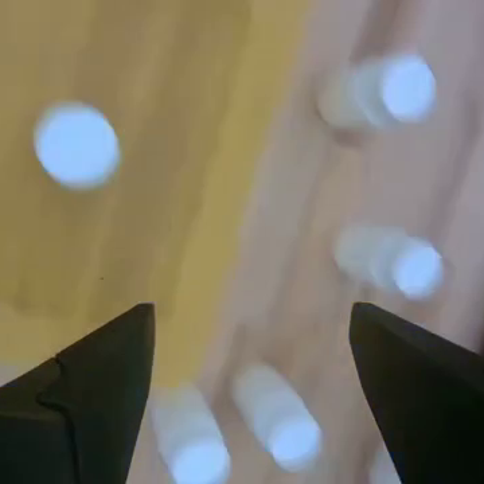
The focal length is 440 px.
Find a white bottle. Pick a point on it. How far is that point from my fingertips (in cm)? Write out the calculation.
Where the fingertips would meet: pixel (256, 320), depth ~ 10.9 cm
White bottle: pixel (281, 422), depth ~ 27.3 cm
Forward = object depth - fingertip depth = 27.3 - 10.9 = 16.4 cm
Right of the fingertips ~ 3.2 cm
Down from the fingertips ~ 9.2 cm
Straight-line distance = sqrt(forward**2 + right**2 + down**2) = sqrt(16.4**2 + 3.2**2 + 9.2**2) = 19.1 cm
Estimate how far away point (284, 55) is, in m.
0.29
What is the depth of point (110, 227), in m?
0.29
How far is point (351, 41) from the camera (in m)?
0.31
